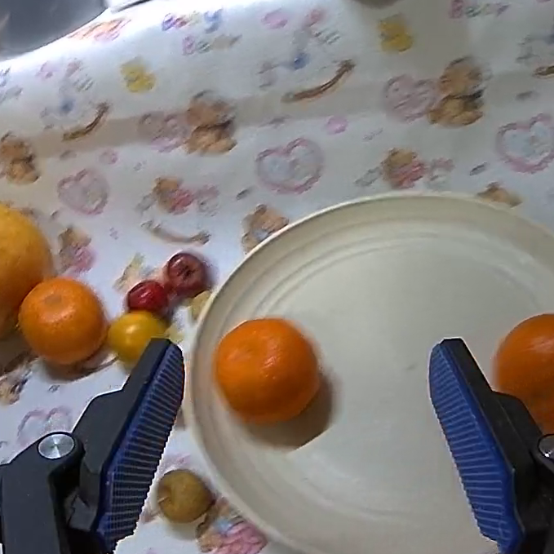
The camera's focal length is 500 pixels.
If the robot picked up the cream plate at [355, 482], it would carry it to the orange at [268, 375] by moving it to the left in the frame.
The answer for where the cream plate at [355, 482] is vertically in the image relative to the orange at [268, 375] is down.
